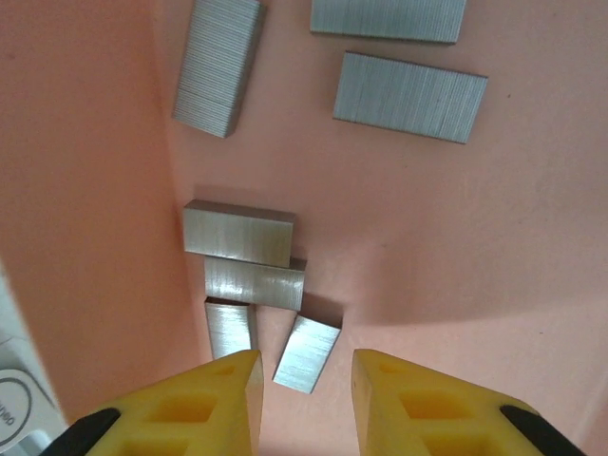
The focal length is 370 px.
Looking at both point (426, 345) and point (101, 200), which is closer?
point (101, 200)

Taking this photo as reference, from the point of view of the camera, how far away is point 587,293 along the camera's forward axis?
9.2cm

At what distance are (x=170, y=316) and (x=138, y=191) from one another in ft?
0.12

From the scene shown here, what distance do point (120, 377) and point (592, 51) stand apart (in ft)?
0.38

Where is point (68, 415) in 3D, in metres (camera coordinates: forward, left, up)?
(0.069, 0.043, -0.035)

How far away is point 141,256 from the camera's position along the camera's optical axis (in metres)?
0.08

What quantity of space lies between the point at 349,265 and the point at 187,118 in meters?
0.05

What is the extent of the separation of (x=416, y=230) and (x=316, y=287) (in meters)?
0.03

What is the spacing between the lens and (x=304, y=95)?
80mm

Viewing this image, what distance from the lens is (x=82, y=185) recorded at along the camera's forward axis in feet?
0.21

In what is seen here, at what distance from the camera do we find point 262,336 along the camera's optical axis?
11.2 cm

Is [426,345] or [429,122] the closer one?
[429,122]

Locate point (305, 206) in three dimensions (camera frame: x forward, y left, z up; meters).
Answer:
(0.091, -0.001, 0.005)

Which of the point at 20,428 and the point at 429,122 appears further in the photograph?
the point at 20,428

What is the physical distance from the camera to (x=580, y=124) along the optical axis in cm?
7.6

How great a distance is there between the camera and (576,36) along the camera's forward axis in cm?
7.0

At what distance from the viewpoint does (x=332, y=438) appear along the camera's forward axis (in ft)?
0.42
